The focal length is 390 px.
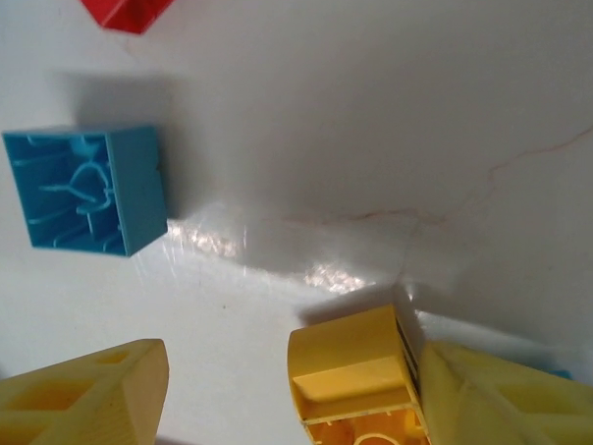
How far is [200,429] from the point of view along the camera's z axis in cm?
14.6

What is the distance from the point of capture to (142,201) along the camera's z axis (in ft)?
0.335

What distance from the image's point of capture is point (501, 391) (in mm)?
71

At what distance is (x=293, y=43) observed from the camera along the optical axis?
9.3cm

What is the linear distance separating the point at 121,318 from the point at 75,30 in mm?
93

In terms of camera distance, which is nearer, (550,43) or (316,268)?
(550,43)

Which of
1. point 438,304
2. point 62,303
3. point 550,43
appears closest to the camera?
point 550,43

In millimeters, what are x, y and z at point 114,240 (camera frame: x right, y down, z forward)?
(-48, 5, 101)

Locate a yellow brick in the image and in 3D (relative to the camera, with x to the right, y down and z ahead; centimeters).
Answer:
[352, 379], at (1.4, 4.0, 9.8)

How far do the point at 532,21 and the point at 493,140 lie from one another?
25mm

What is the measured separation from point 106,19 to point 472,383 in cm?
10.9

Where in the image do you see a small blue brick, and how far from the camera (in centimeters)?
(83, 190), 10.3 centimeters

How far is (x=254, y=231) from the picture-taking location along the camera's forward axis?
0.112 m

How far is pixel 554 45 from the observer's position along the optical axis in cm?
8.1

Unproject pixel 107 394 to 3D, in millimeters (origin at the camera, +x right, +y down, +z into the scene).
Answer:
(-33, 30, 65)

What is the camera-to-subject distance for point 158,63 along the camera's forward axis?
0.336 ft

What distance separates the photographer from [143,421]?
0.080 meters

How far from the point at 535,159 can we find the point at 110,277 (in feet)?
0.429

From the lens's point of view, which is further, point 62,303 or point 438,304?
point 62,303
